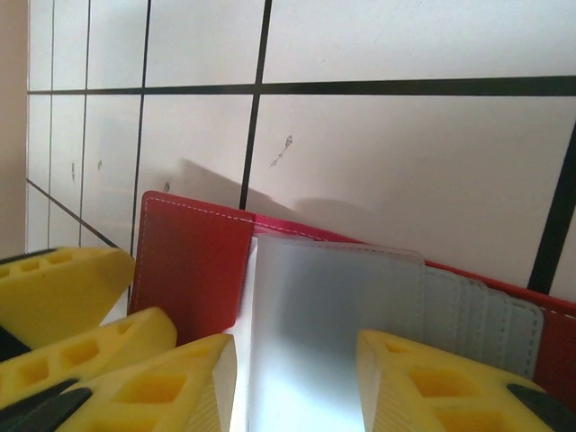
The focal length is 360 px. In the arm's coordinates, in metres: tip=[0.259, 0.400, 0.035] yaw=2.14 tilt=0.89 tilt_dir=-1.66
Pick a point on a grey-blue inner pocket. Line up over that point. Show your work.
Grey-blue inner pocket: pixel (333, 306)
Spot straight below the gripper: (320, 342)
Error right in the image ≈ 0.005 m
Error up in the image ≈ 0.011 m
Image right, in the arm's axes = (cos(yaw), sin(yaw)) = (cos(2.14), sin(2.14)) = (-0.539, 0.842)
Image up, in the arm's axes = (-sin(yaw), cos(yaw)) = (-0.842, -0.539)
Move = error right × image right + error up × image up = 0.005 × (-0.539, 0.842) + 0.011 × (-0.842, -0.539) = (-0.012, -0.002) m
Target = tip + move = (0.259, 0.400) + (-0.012, -0.002) = (0.247, 0.398) m
Length of the move = √((-0.012)² + (-0.002)²) = 0.012 m
Lined up already (within 0.02 m)? 0.012 < 0.02, so yes
